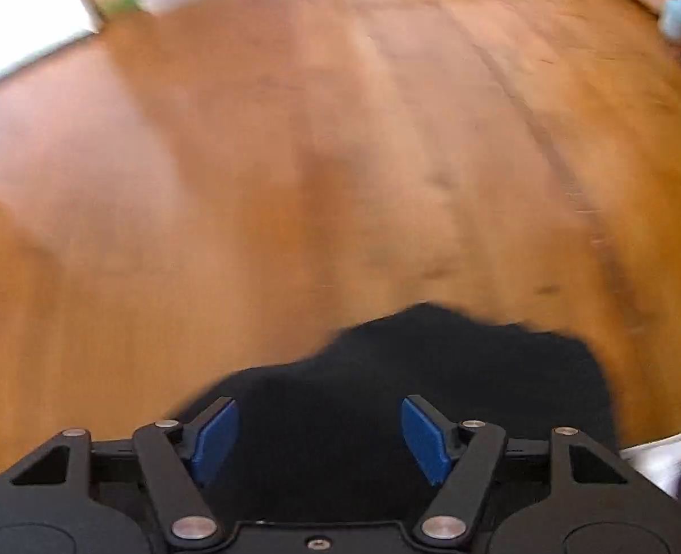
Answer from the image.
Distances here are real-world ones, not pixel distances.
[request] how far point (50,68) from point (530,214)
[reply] 121.4 centimetres
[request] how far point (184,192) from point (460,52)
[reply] 46.8 centimetres
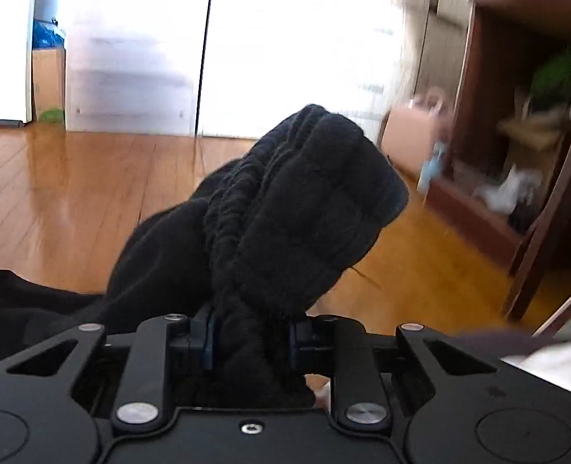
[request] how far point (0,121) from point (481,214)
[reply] 162.1 centimetres
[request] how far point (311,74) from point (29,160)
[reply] 99.5 centimetres
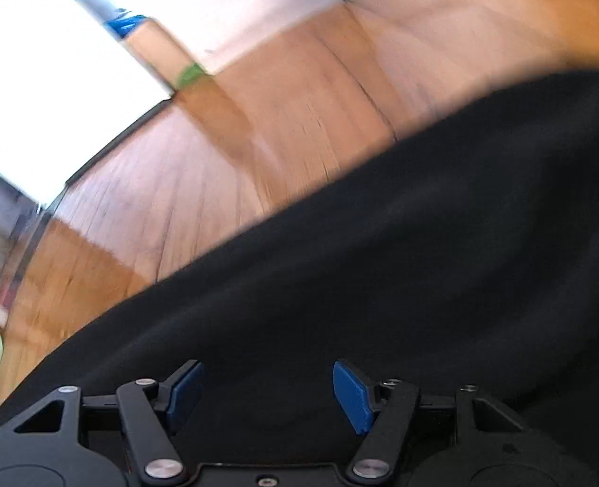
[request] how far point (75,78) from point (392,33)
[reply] 112.6 centimetres
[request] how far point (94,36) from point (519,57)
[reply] 123.3 centimetres
